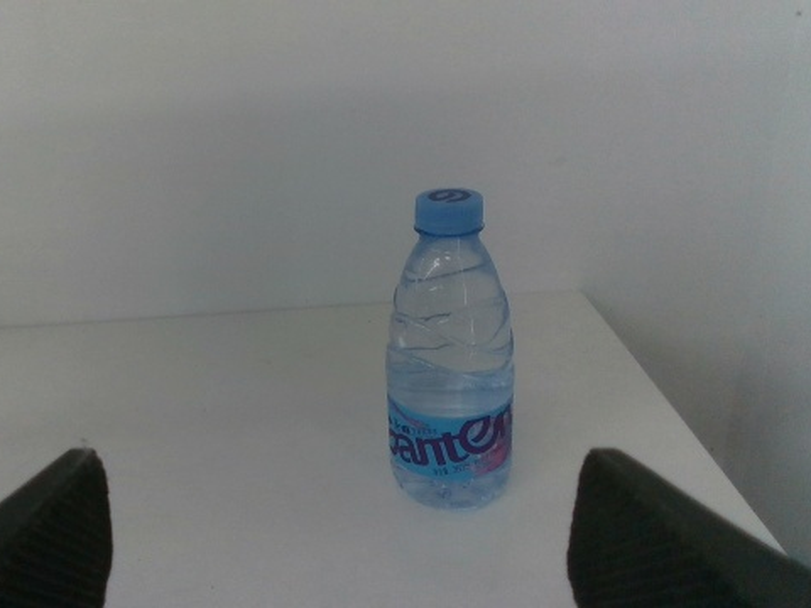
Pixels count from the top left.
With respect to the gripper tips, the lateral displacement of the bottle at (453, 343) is seven centimetres to the right.
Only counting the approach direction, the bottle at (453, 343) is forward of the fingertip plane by twenty-four centimetres.
